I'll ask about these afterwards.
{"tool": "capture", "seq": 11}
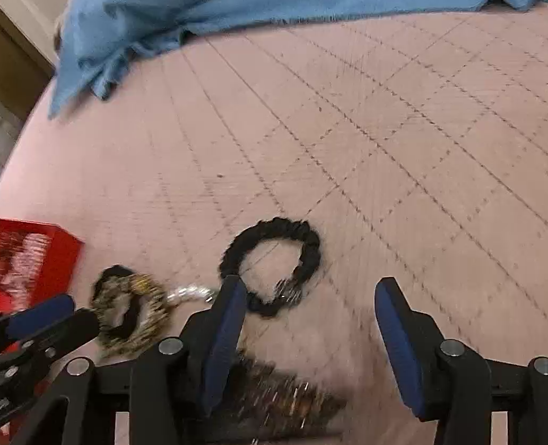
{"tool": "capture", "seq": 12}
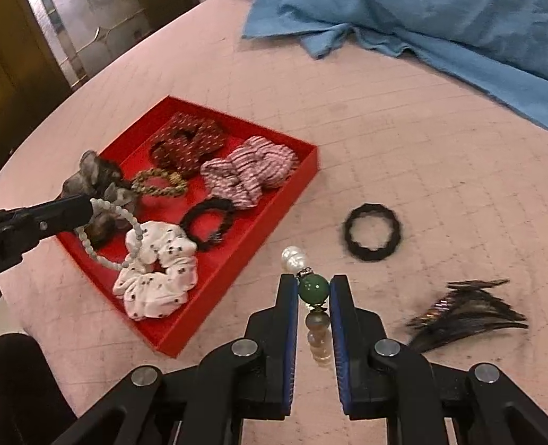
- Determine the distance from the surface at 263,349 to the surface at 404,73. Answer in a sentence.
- In the real scene, the surface at 263,349 and the surface at 404,73 are separated by 472 mm, point to point.
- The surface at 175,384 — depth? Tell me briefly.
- The depth at the surface at 175,384 is 73 mm.
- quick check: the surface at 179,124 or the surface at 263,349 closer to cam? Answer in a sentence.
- Of the two, the surface at 179,124 and the surface at 263,349, the one nearest the camera is the surface at 263,349.
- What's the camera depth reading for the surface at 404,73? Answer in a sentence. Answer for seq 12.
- From the lens, the surface at 404,73 is about 425 mm away.
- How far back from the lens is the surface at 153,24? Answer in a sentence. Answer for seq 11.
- Along the camera's viewing axis, the surface at 153,24 is 401 mm out.
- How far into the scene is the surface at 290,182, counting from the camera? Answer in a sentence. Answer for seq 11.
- Looking through the camera, the surface at 290,182 is about 198 mm away.
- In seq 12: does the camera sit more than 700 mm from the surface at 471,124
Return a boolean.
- False
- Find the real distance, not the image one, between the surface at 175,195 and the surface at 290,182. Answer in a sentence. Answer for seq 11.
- The Euclidean distance from the surface at 175,195 to the surface at 290,182 measures 93 mm.
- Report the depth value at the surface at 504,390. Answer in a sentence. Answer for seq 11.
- Seen from the camera, the surface at 504,390 lies at a depth of 59 mm.
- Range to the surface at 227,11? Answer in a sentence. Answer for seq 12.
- Seen from the camera, the surface at 227,11 lies at a depth of 631 mm.
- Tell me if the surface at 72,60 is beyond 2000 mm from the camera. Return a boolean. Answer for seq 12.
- False
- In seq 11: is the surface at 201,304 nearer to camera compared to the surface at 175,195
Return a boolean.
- True
